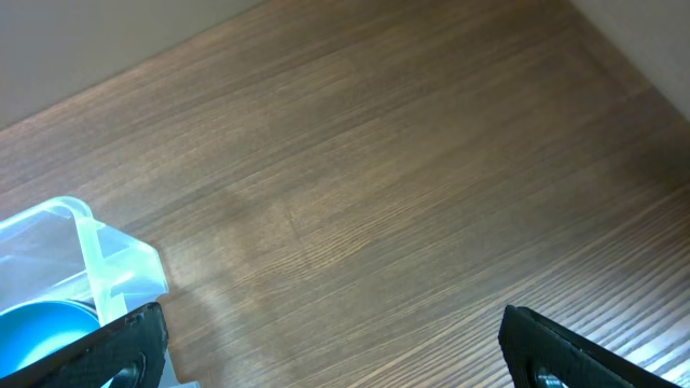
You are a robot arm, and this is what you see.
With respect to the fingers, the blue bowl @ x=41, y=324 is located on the left.
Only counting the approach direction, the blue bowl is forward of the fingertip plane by 18.8 cm.
